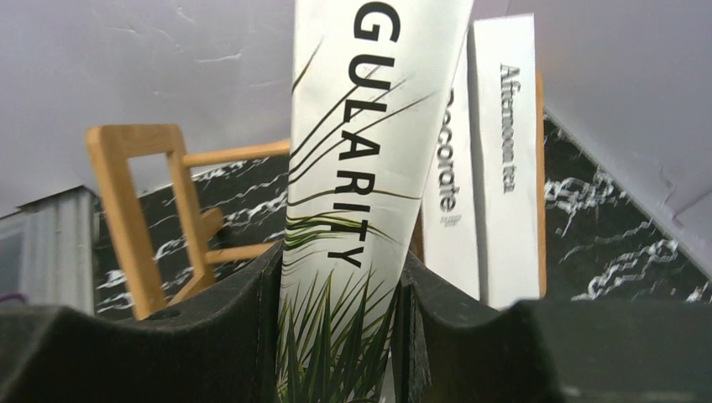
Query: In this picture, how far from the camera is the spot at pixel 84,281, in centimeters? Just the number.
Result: 47.8
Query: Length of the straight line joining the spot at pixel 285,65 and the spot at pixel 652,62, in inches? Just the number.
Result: 18.5
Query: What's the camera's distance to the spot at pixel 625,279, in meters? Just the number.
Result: 0.435
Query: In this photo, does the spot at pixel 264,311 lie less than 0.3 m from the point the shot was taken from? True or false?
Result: True
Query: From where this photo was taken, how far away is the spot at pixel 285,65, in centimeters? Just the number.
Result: 52.7
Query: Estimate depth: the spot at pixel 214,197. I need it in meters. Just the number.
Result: 0.534
